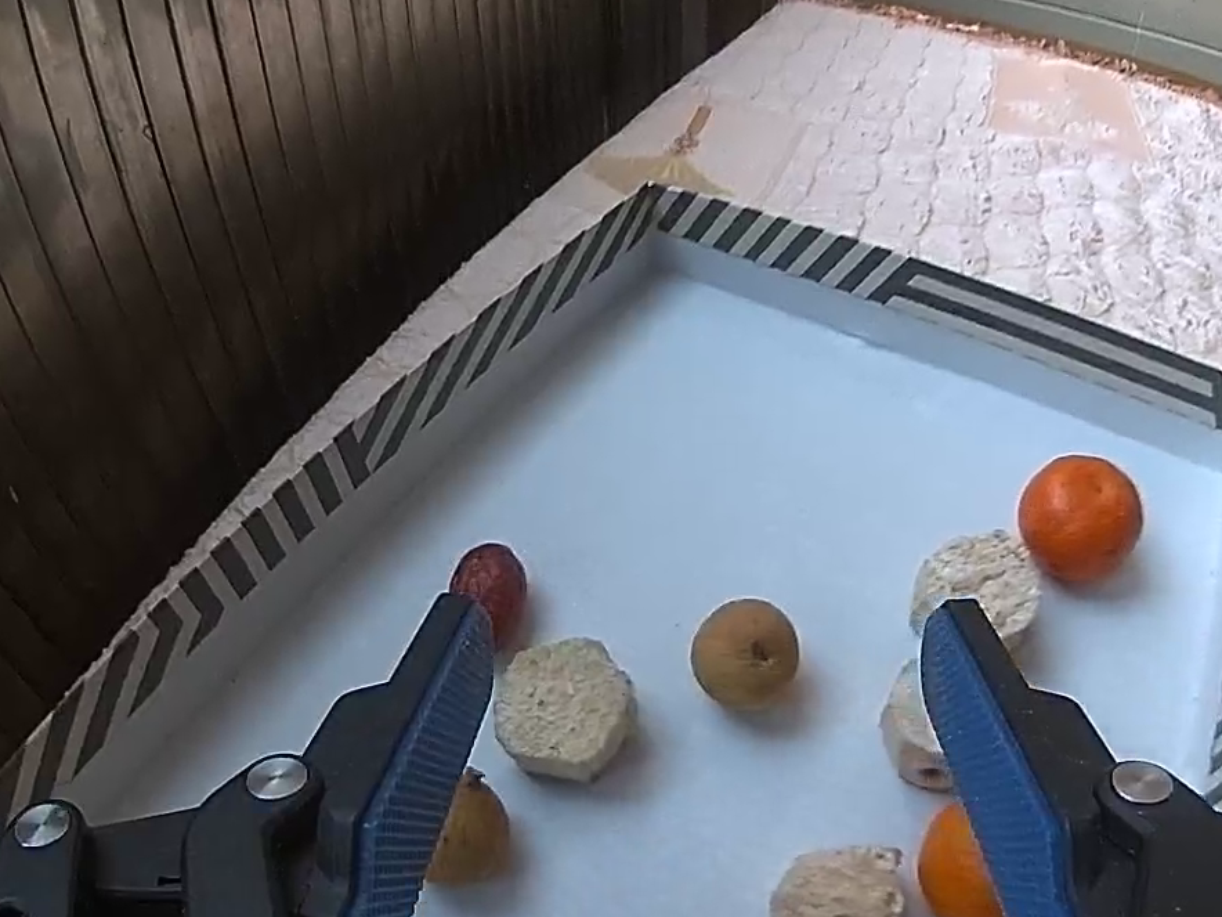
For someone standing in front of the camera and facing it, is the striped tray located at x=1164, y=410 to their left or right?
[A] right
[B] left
B
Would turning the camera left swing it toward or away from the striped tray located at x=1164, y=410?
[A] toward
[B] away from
B
